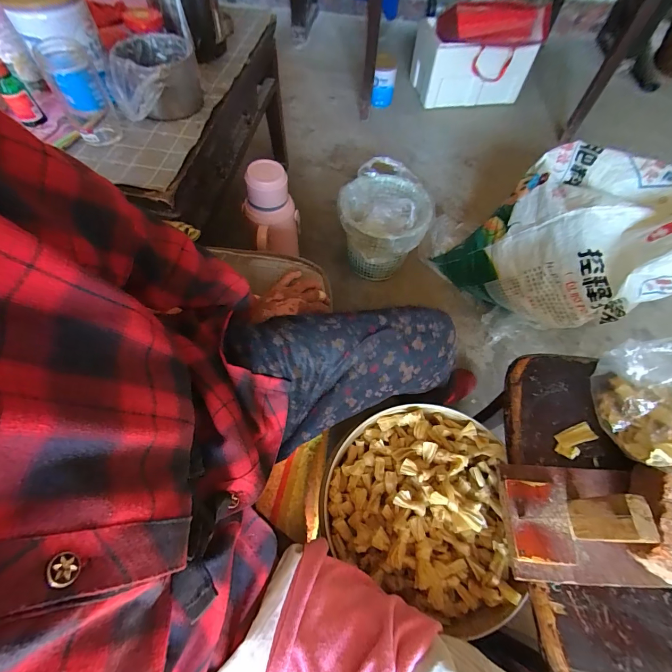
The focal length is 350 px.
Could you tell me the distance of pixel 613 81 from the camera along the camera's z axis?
195.6cm

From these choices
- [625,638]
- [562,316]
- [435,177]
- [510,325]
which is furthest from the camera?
[435,177]

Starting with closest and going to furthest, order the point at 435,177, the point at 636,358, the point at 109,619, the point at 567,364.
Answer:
the point at 109,619
the point at 636,358
the point at 567,364
the point at 435,177

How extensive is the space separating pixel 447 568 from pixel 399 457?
15.0cm

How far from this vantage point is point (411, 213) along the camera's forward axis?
931mm

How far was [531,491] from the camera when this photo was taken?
403mm

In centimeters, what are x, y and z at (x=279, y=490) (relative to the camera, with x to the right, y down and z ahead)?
(-7.8, 21.5, 48.0)

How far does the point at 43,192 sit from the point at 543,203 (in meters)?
0.912

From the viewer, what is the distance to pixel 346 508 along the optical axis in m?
0.510

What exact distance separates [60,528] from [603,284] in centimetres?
89.5

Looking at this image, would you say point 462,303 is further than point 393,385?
Yes

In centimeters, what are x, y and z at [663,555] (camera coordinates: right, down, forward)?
(32.6, 21.8, 34.3)

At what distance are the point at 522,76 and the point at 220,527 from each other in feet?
6.542

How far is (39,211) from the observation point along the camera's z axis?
222 millimetres

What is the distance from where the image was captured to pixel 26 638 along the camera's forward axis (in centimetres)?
14.8

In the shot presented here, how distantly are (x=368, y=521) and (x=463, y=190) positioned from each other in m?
1.280

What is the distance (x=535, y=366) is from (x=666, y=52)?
7.786ft

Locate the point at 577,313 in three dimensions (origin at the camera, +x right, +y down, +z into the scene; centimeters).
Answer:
(54.8, -5.0, 78.3)

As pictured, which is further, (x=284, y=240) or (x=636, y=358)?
(x=284, y=240)

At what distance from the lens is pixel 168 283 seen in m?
0.398

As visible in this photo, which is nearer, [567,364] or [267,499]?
[267,499]

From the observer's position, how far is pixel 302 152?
1496mm

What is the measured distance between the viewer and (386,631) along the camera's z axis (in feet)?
1.131
